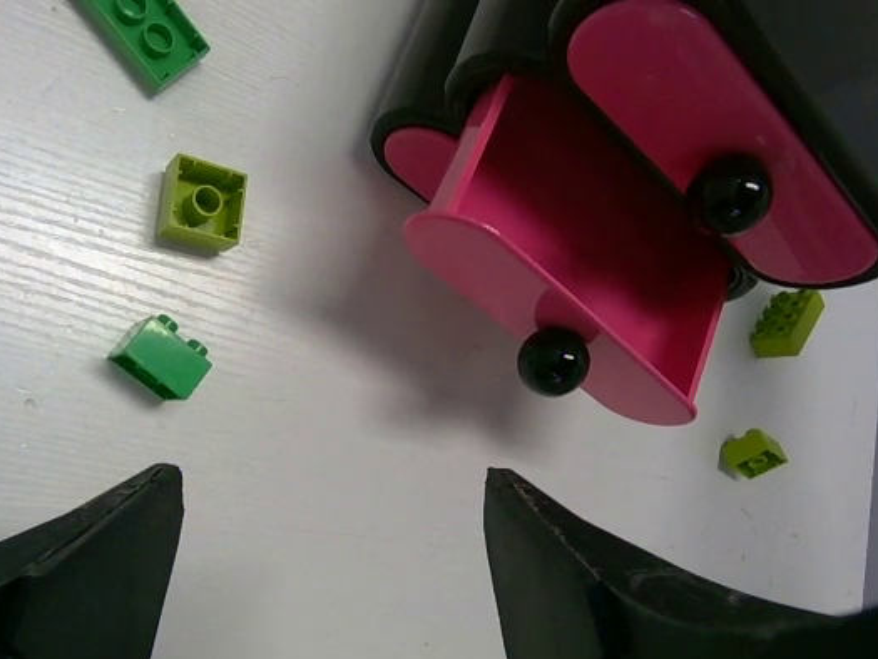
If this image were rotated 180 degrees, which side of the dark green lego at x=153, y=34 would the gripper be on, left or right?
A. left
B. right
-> A. left
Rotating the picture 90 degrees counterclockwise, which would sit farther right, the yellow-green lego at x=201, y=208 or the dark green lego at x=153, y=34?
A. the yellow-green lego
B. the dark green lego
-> A. the yellow-green lego
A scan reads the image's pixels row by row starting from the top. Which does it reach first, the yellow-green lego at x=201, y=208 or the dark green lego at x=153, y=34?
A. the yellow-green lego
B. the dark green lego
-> B. the dark green lego
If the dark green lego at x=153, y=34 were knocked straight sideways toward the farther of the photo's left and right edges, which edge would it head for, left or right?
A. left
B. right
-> B. right
